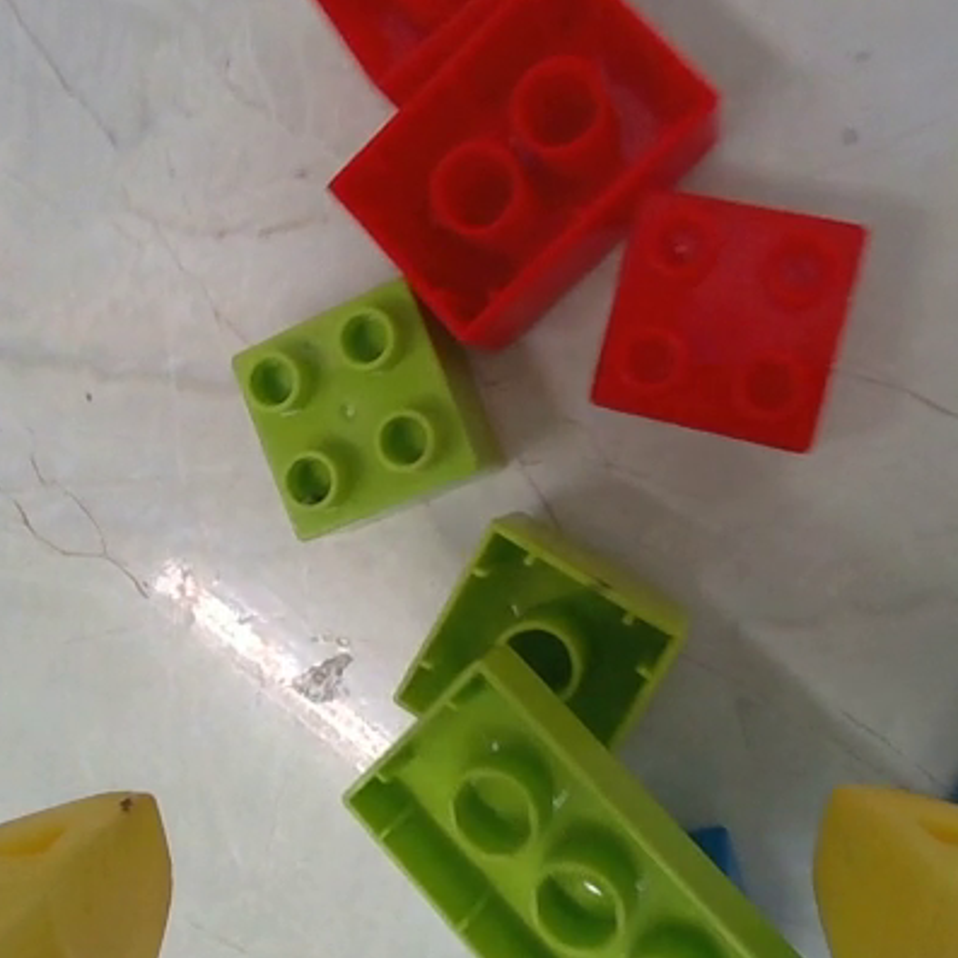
Drawing a vertical line through the tipped green brick @ (546, 638), how many of the square green brick @ (365, 409) and the tipped green brick @ (546, 638) lie strictly to its left in the picture: none or one?
Answer:
one
If the photo were rotated 180 degrees, would the square green brick @ (365, 409) be to the left or right of the long green brick @ (594, 891)?
Answer:
right
If you counted objects on each side of the photo's vertical midline, which side's count, left or right, would include the square red brick @ (727, 319)?
Answer:
right
If every pixel's x is replaced by image width minus x, does the square red brick @ (727, 319) then sit to the right or left of the tipped green brick @ (546, 638)?
Answer:
left
